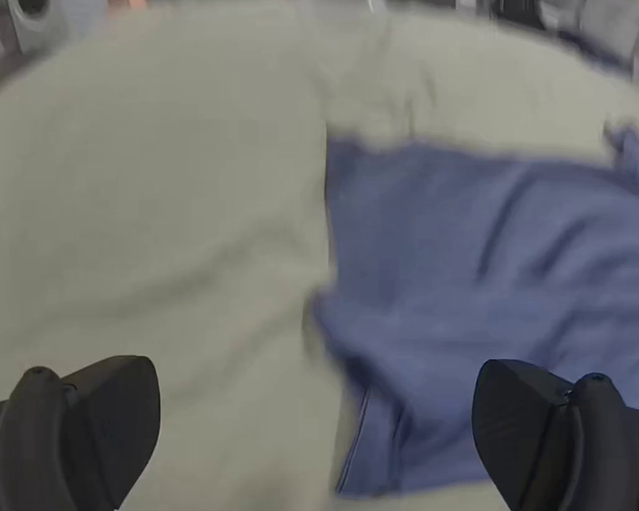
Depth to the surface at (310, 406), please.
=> 0.226m
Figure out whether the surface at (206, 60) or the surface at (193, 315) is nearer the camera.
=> the surface at (193, 315)
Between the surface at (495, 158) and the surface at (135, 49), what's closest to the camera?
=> the surface at (495, 158)
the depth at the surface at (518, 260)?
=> 0.301m
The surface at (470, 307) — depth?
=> 0.272m
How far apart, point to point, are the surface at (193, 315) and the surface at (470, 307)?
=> 0.218m
